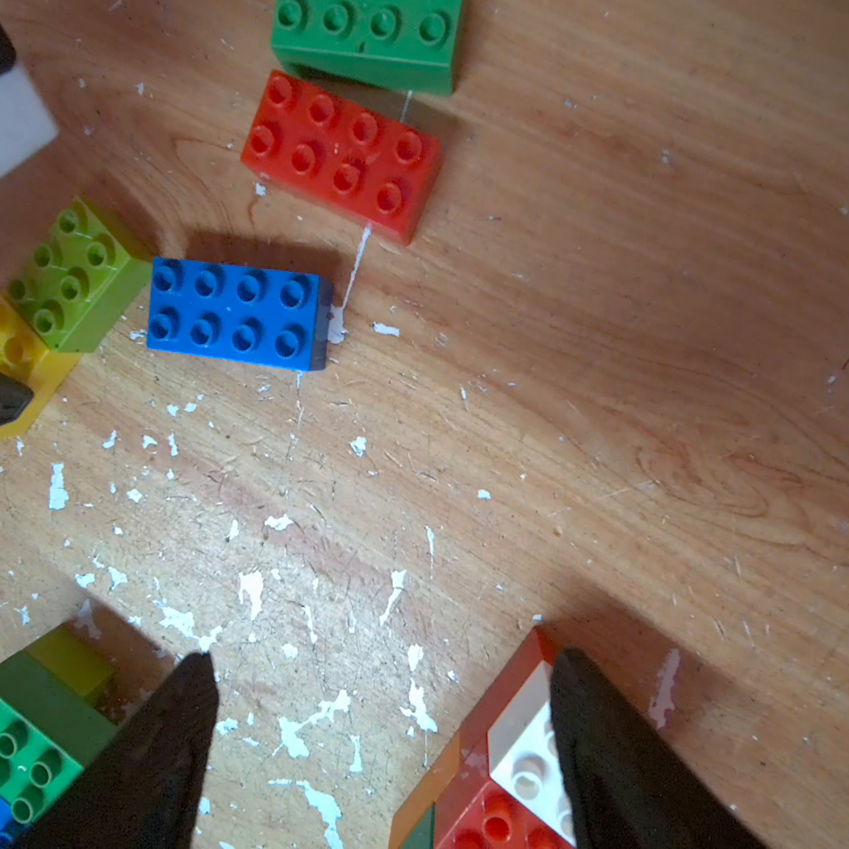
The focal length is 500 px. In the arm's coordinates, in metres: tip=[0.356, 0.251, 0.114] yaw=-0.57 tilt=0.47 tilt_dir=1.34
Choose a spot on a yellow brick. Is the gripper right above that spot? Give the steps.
Yellow brick: pixel (0, 341)
Going straight down, the gripper lands at: (433, 532)
Gap right in the picture ≈ -0.170 m
Gap up in the picture ≈ 0.069 m
Picture right, in the arm's axes = (cos(yaw), sin(yaw)) = (cos(-0.57), sin(-0.57)) = (0.842, -0.540)
Picture up, in the arm's axes = (-sin(yaw), cos(yaw)) = (0.540, 0.842)
Move = gap right × picture right + gap up × picture up = -0.170 × (0.842, -0.540) + 0.069 × (0.540, 0.842) = (-0.106, 0.150) m
Target = tip + move = (0.356, 0.251) + (-0.106, 0.150) = (0.250, 0.401) m
Length of the move = √((-0.106)² + 0.150²) = 0.184 m
Lined up (within 0.02 m)? 0.184 ≥ 0.02, so no
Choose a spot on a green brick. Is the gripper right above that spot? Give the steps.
Green brick: pixel (364, 22)
Going straight down, the gripper lands at: (433, 532)
Gap right in the picture ≈ -0.021 m
Gap up in the picture ≈ 0.167 m
Picture right, in the arm's axes = (cos(yaw), sin(yaw)) = (cos(-0.57), sin(-0.57)) = (0.842, -0.540)
Picture up, in the arm's axes = (-sin(yaw), cos(yaw)) = (0.540, 0.842)
Move = gap right × picture right + gap up × picture up = -0.021 × (0.842, -0.540) + 0.167 × (0.540, 0.842) = (0.072, 0.152) m
Target = tip + move = (0.356, 0.251) + (0.072, 0.152) = (0.428, 0.403) m
Length of the move = √(0.072² + 0.152²) = 0.168 m
Lined up (within 0.02 m)? 0.168 ≥ 0.02, so no
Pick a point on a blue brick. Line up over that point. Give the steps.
Blue brick: pixel (241, 313)
Going straight down, the gripper lands at: (433, 532)
Gap right in the picture ≈ -0.069 m
Gap up in the picture ≈ 0.077 m
Picture right, in the arm's axes = (cos(yaw), sin(yaw)) = (cos(-0.57), sin(-0.57)) = (0.842, -0.540)
Picture up, in the arm's axes = (-sin(yaw), cos(yaw)) = (0.540, 0.842)
Move = gap right × picture right + gap up × picture up = -0.069 × (0.842, -0.540) + 0.077 × (0.540, 0.842) = (-0.017, 0.102) m
Target = tip + move = (0.356, 0.251) + (-0.017, 0.102) = (0.339, 0.353) m
Length of the move = √((-0.017)² + 0.102²) = 0.103 m
Lined up before moving (within 0.02 m)? 0.103 ≥ 0.02, so no
